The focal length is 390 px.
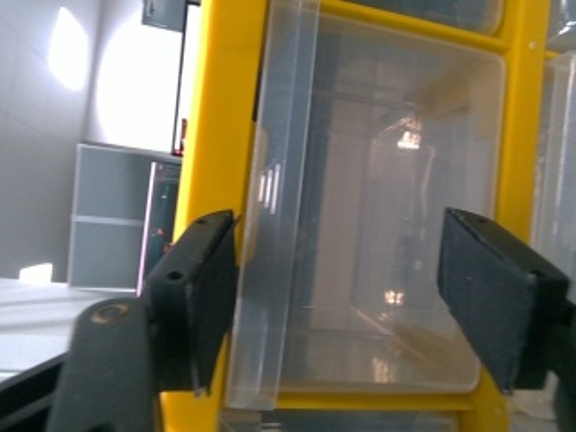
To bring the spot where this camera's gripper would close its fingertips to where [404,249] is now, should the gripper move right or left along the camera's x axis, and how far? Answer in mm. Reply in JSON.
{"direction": "right", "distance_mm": 23}

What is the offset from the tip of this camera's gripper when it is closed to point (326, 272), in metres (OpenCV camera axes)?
(-0.001, 0.010, 0.009)

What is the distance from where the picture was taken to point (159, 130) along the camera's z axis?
355.8cm

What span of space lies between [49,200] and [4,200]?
42.3 centimetres

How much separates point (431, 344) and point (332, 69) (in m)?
0.094

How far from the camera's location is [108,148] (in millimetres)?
1876

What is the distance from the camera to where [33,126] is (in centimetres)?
281.5

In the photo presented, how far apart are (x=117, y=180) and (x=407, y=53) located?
1960 millimetres

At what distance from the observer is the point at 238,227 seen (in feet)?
0.353

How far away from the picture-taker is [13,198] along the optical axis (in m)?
2.657

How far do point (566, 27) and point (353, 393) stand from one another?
13.7cm

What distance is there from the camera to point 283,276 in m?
0.108

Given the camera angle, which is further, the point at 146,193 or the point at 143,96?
the point at 143,96

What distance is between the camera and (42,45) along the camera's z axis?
2.896 meters

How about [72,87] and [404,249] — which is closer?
[404,249]

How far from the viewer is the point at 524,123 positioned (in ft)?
0.418

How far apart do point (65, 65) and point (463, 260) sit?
3.757 m

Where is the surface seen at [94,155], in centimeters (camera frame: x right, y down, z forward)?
(-91.3, -28.5, 186.7)

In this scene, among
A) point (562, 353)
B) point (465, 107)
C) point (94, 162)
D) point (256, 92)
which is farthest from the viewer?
point (94, 162)

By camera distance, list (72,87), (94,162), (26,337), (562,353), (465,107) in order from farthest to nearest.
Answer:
(72,87)
(94,162)
(26,337)
(465,107)
(562,353)

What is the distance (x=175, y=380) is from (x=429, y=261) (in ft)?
0.259

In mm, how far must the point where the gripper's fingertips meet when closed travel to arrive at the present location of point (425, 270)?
30

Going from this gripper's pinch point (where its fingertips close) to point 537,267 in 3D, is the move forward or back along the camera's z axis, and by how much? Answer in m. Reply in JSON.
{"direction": "back", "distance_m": 0.044}

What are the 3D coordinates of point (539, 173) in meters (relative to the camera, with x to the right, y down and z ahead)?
(0.084, -0.014, 0.127)

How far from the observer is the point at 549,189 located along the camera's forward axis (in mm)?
125

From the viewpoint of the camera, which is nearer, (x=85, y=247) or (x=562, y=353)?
(x=562, y=353)

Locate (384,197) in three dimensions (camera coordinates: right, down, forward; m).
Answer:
(0.031, -0.006, 0.126)
